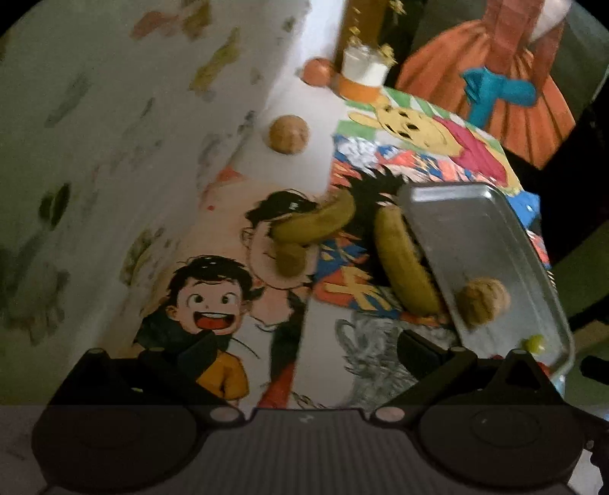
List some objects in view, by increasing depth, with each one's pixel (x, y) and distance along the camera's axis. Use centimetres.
small brown fruit: [482, 299], 23.1 cm
small green fruit: [536, 344], 23.7 cm
yellow banana: [410, 282], 24.5 cm
small brown fruit: [290, 258], 24.6 cm
yellow banana: [316, 225], 26.2 cm
small brown fruit: [288, 134], 32.4 cm
metal tray: [464, 232], 32.6 cm
white and orange cup: [362, 78], 41.2 cm
brown round fruit: [320, 72], 44.3 cm

